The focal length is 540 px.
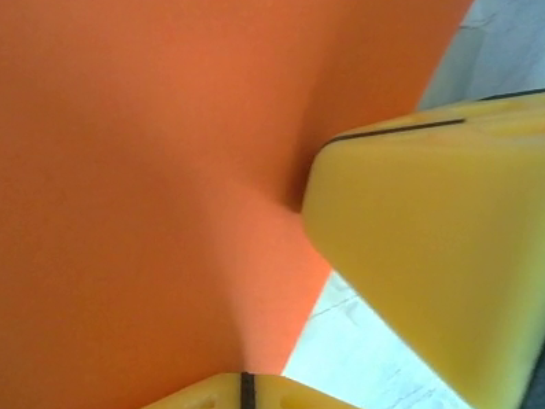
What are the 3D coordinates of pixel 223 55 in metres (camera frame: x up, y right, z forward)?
(0.018, -0.006, 0.067)

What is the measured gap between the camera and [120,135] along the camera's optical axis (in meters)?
0.06

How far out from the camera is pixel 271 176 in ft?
0.26

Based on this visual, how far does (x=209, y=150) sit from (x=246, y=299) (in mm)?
27

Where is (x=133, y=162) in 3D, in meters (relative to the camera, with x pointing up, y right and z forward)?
(0.005, -0.017, 0.064)

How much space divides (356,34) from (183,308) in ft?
0.16

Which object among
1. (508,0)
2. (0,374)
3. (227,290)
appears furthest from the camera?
(508,0)

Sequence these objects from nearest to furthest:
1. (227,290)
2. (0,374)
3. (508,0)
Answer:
1. (0,374)
2. (227,290)
3. (508,0)

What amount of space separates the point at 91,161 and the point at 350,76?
4.3 centimetres

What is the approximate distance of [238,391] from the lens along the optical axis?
0.268 feet

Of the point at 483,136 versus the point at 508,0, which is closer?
the point at 483,136

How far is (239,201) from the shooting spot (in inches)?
3.05

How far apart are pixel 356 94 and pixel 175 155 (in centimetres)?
3.3

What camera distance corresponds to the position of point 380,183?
0.07 meters

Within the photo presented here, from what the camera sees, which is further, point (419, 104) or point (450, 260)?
point (419, 104)

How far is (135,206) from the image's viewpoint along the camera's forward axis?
0.07 meters

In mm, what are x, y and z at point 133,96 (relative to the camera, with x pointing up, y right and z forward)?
(12, -16, 60)

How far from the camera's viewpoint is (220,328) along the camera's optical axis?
0.09 metres

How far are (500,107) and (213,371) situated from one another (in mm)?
63

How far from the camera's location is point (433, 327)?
0.07 m

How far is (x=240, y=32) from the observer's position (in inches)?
2.64

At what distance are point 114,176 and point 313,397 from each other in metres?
0.04

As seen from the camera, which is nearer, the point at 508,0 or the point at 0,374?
the point at 0,374
